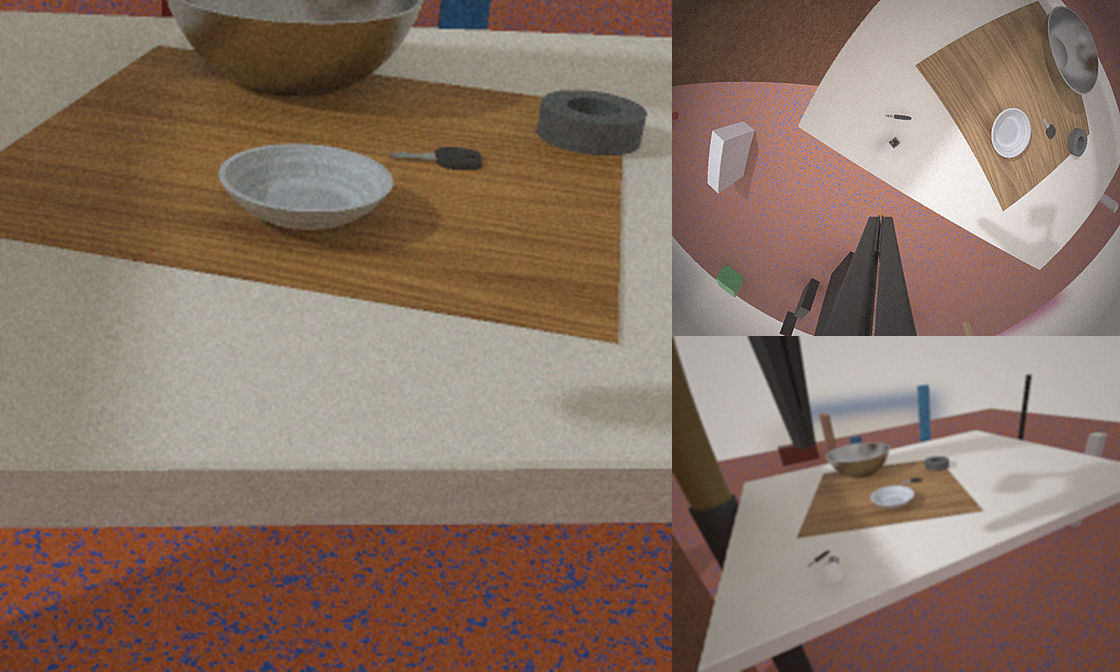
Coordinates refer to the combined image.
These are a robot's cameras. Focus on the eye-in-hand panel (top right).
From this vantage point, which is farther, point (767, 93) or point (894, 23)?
point (767, 93)

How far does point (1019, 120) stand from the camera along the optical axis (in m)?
0.266

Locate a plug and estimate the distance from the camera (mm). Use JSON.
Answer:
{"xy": [899, 117], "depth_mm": 270}

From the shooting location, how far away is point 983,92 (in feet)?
0.849

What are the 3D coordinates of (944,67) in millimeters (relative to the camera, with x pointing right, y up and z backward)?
(73, 151, -247)

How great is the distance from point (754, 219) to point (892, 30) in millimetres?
1838

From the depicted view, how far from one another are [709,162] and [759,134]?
420mm

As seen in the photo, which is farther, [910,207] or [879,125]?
[910,207]

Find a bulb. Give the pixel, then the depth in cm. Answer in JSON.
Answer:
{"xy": [886, 148], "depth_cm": 27.2}

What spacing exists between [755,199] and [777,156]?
0.515 metres

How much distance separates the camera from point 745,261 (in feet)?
5.232

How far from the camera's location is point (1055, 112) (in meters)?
0.264

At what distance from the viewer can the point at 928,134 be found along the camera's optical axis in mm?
286

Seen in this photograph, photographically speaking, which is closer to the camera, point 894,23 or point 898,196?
point 894,23

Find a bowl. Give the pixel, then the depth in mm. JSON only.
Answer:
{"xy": [1011, 132], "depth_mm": 278}

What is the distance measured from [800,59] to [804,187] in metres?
0.946

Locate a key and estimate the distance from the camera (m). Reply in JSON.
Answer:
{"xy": [1049, 129], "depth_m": 0.274}

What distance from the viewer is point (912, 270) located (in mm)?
1522

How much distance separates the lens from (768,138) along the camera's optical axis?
1072 mm

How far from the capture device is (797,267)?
5.071ft

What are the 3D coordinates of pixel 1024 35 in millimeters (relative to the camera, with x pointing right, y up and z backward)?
(227, 234, -215)
